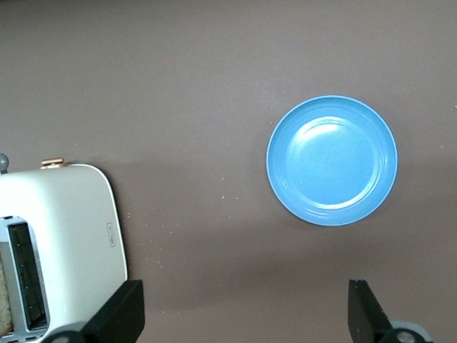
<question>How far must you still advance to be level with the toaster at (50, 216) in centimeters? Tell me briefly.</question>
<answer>25.0 cm more.</answer>
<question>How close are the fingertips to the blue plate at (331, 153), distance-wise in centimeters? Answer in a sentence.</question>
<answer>Distance is 40.0 cm.</answer>
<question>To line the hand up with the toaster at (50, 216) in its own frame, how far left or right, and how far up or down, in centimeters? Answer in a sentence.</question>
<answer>The gripper should go 25.6 cm to the left and 3.4 cm down.</answer>
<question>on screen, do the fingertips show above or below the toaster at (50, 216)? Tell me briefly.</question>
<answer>The fingertips appear below the toaster at (50, 216) in the frame.</answer>
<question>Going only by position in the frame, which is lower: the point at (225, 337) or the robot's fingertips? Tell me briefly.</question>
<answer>The point at (225, 337) is lower in the frame.</answer>
